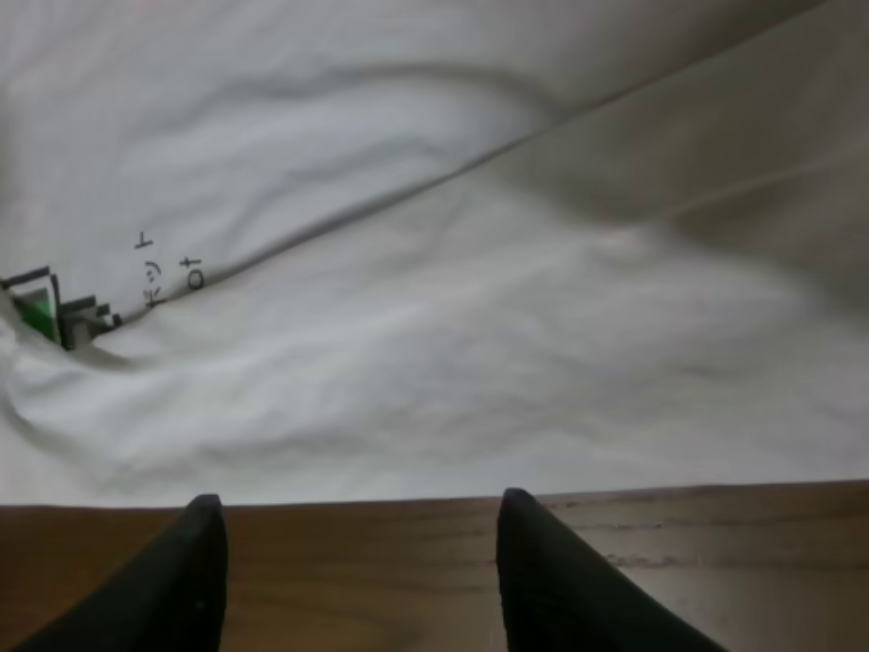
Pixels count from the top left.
Before grasping the white fabric at pixel (629,314), should you move the gripper right? Format: JSON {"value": true}
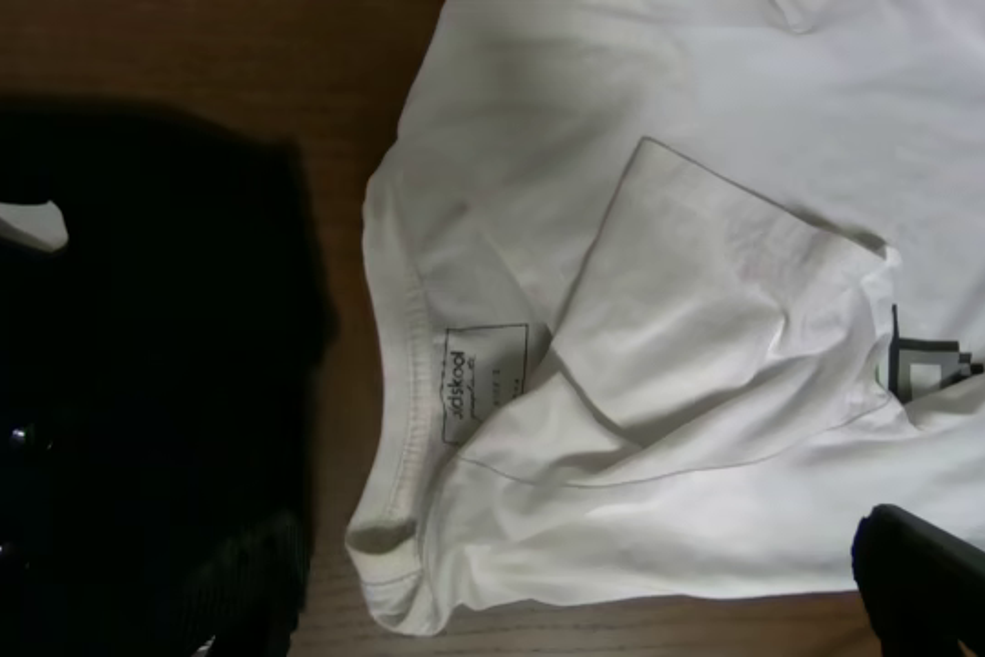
Before grasping the white garment at pixel (940,125), should you move the gripper right? Format: JSON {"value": true}
